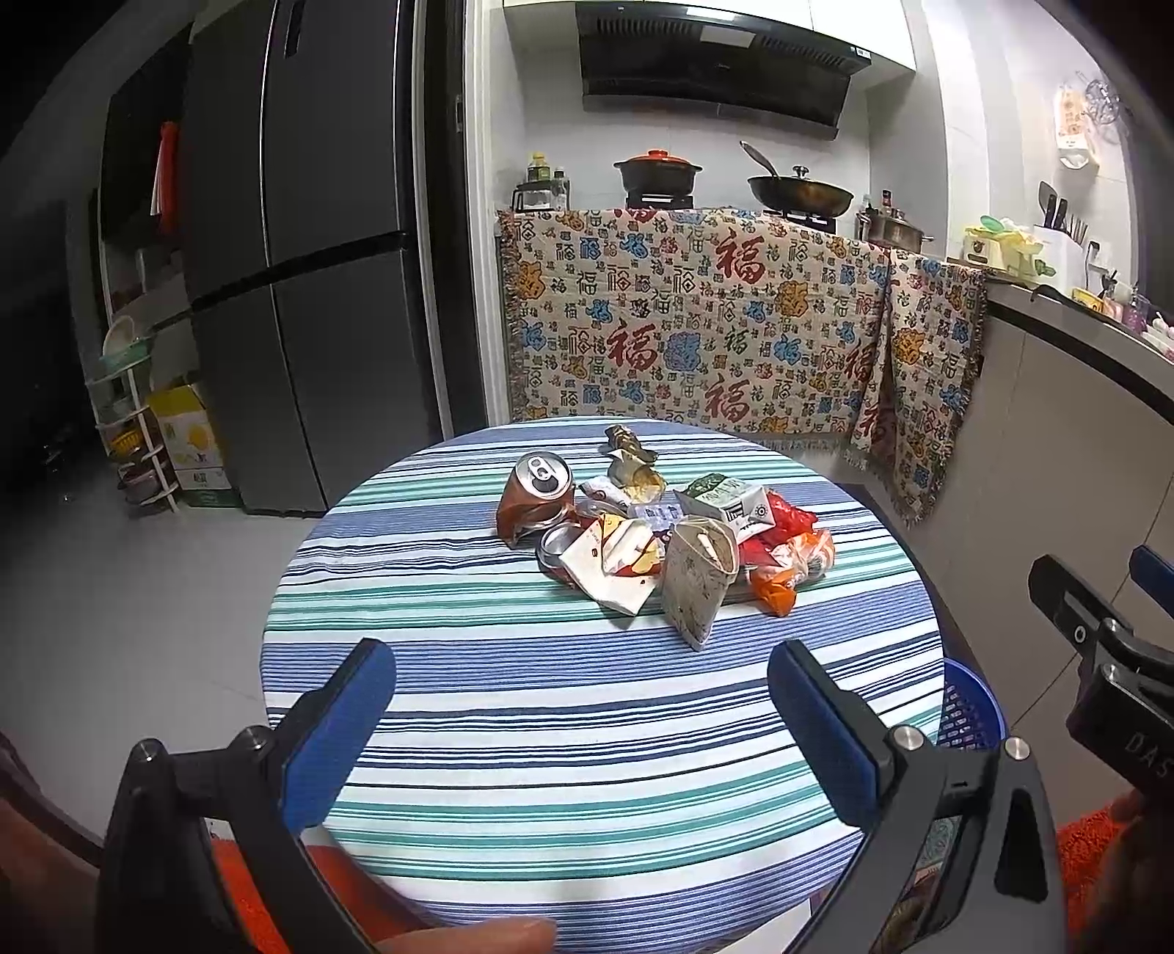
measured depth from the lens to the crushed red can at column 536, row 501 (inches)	15.4
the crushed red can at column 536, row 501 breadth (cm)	6.2
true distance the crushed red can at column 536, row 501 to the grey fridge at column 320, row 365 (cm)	94.2
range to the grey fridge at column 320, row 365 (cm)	99.1
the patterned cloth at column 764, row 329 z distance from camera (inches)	36.5
